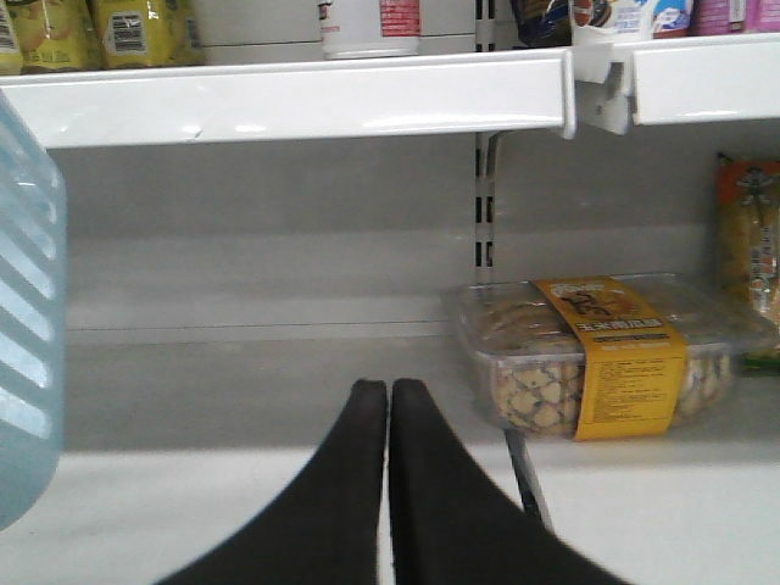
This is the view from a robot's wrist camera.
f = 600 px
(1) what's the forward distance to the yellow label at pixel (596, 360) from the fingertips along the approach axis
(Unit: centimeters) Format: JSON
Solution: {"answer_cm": 28.1}
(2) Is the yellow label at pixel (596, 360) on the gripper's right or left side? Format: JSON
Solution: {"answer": "right"}
